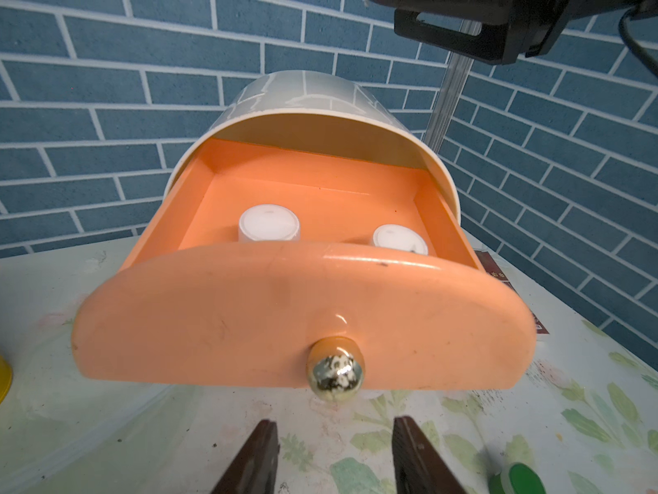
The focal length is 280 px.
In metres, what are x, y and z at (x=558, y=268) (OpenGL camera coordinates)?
(0.461, -0.042, -0.541)

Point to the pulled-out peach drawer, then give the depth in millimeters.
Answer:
(304,315), 96 millimeters

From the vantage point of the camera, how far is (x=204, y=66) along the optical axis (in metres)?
0.392

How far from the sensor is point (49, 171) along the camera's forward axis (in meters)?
0.366

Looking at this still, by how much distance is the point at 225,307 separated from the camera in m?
0.092

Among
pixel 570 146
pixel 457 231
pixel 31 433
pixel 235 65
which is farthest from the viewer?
pixel 570 146

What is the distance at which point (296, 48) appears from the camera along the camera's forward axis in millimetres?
443

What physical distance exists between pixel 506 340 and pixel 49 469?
348 millimetres

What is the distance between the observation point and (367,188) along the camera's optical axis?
24.0 cm

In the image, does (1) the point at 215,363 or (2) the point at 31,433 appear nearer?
(1) the point at 215,363

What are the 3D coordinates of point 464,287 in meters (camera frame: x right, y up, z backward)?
(0.046, -0.013, -0.092)

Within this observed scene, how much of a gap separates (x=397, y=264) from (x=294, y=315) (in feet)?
0.127

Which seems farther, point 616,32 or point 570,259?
point 570,259

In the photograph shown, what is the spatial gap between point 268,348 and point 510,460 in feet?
1.064

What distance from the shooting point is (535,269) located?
1.893 ft

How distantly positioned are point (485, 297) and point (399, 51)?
58.2 centimetres

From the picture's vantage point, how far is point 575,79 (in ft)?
1.553

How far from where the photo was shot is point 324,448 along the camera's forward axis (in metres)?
0.258
